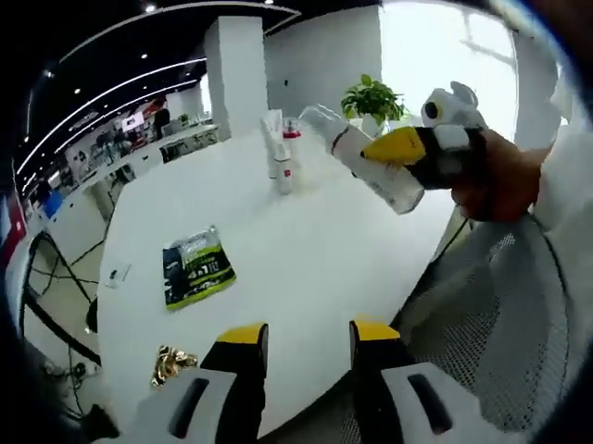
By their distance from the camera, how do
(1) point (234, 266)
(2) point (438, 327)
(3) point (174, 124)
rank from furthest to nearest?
(3) point (174, 124), (1) point (234, 266), (2) point (438, 327)

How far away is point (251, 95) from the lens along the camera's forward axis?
217.5cm

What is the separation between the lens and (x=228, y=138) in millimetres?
2392

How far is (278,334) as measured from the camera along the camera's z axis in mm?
194

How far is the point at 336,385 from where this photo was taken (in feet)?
0.488

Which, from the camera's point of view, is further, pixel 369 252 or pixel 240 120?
pixel 240 120

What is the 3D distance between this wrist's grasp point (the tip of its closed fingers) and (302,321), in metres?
0.095

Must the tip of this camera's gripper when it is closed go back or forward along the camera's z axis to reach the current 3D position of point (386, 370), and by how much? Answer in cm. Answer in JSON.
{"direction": "back", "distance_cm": 6.6}

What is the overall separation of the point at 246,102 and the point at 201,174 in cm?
233.0

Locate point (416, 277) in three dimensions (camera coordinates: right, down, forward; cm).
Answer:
(16.1, 6.2, 24.6)

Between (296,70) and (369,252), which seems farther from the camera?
(296,70)

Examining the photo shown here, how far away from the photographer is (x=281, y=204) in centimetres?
39.7

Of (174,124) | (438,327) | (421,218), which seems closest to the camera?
(438,327)

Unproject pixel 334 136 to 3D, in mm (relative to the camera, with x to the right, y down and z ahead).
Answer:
(22, -76, 138)

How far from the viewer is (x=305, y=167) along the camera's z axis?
55.4 cm

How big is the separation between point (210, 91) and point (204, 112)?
10.873 ft

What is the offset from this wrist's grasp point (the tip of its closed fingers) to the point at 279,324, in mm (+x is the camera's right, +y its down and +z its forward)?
(-27, 51, 79)

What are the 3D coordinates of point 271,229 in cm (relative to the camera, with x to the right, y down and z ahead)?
(-5.7, -0.8, 33.5)

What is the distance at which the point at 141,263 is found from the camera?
26.7cm

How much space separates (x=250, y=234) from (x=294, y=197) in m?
0.140

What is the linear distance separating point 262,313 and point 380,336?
0.162m

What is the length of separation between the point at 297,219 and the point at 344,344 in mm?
232

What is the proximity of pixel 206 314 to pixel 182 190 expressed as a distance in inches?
17.77

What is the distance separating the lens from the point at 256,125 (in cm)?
250.3

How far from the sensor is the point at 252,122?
243.6 centimetres

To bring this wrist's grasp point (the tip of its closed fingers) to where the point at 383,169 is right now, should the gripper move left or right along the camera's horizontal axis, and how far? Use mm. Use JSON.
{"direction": "right", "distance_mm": 61}

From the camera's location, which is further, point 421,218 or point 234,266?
point 421,218
